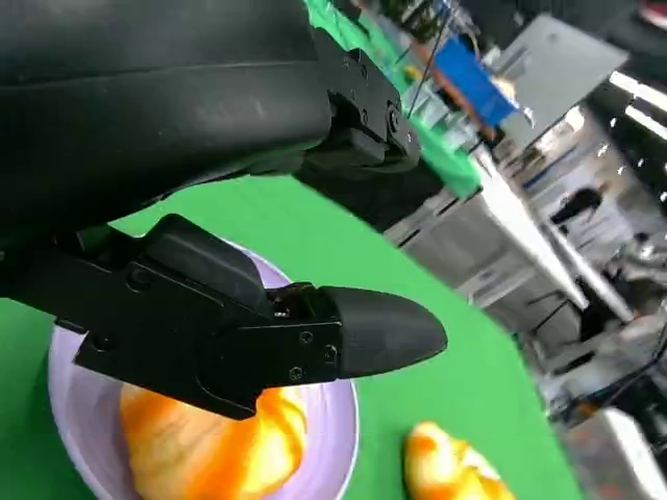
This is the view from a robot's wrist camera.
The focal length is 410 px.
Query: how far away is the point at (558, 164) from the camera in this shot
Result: Close to 472.5 cm.
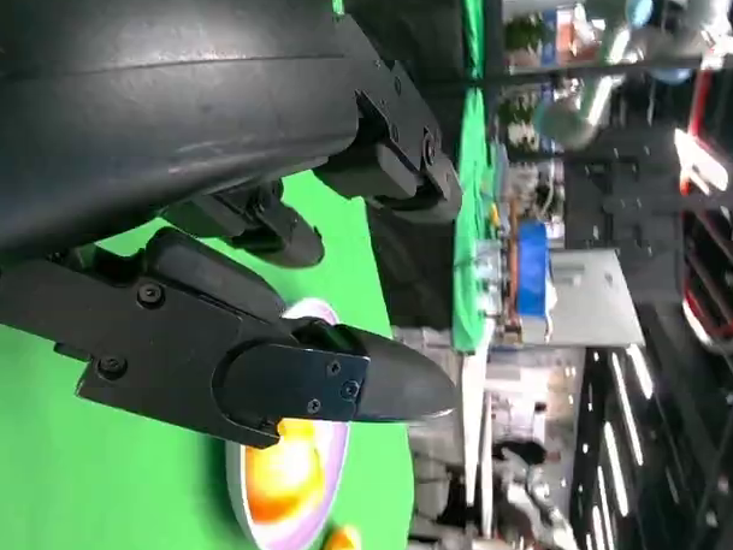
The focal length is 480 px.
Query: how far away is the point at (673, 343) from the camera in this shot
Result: Close to 406.5 cm.
